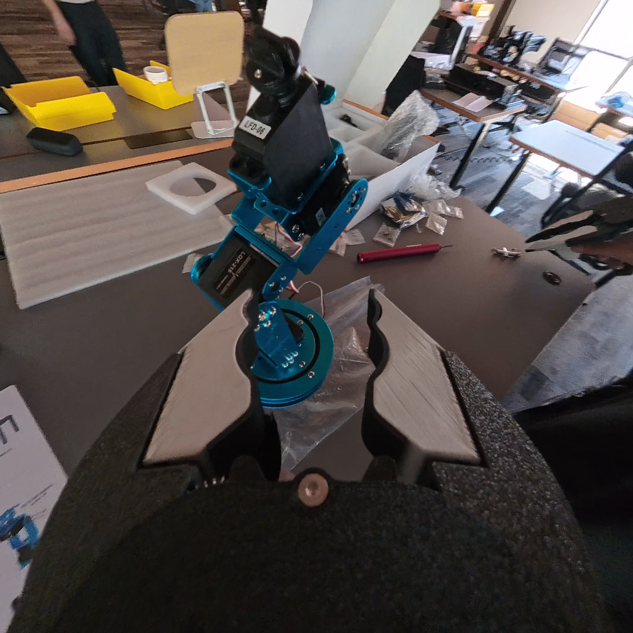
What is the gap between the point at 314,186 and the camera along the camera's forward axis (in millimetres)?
150

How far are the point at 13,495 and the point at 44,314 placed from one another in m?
0.213

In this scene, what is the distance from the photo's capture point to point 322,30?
17.95 inches

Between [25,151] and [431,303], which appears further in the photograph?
[25,151]

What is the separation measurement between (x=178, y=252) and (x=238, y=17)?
118.0 centimetres

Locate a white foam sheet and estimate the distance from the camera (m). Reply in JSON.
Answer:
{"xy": [101, 232], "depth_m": 0.441}

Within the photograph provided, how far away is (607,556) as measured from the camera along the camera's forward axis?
206 millimetres

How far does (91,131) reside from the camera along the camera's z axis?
112.4 centimetres

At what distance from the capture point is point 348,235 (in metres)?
0.514

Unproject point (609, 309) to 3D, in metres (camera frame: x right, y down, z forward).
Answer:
(2.285, -0.057, 2.078)

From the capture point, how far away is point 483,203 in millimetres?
2720

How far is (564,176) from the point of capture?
3360 millimetres

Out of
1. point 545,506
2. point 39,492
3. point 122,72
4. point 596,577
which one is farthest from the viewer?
point 122,72

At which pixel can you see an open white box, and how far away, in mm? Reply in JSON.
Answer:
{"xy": [395, 170], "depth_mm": 518}

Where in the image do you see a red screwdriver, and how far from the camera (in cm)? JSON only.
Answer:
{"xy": [398, 252], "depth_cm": 48.0}

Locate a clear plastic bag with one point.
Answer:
(347,363)

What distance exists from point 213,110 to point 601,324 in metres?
2.921

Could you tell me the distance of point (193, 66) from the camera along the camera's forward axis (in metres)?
1.014

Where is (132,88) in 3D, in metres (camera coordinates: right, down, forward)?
(-0.900, -1.116, 1.316)

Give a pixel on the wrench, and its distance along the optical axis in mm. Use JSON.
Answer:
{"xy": [506, 252], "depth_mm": 526}

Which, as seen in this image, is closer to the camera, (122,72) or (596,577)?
(596,577)

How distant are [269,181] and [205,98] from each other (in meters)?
1.810
